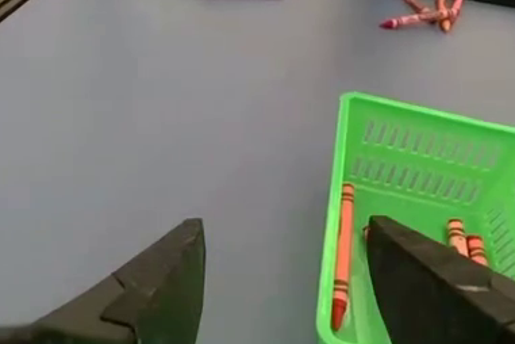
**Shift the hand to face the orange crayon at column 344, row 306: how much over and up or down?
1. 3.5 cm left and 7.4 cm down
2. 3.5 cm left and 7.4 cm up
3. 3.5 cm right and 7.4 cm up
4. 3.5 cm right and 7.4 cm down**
4

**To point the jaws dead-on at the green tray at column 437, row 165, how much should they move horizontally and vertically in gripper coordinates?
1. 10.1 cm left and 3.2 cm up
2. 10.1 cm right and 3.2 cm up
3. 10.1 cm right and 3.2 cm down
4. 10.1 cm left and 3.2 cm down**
3

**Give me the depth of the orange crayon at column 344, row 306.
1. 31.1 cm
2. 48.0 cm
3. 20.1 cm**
3

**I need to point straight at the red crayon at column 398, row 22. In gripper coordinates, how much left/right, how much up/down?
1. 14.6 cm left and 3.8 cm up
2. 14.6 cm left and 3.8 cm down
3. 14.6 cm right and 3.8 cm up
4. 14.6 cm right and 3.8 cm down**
3

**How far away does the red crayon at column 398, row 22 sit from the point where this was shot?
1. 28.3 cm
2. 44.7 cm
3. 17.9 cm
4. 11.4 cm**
2

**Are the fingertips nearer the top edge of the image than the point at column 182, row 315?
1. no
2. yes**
2

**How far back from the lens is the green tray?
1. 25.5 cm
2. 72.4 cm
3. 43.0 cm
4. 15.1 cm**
1

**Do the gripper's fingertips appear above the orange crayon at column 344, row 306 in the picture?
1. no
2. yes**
2

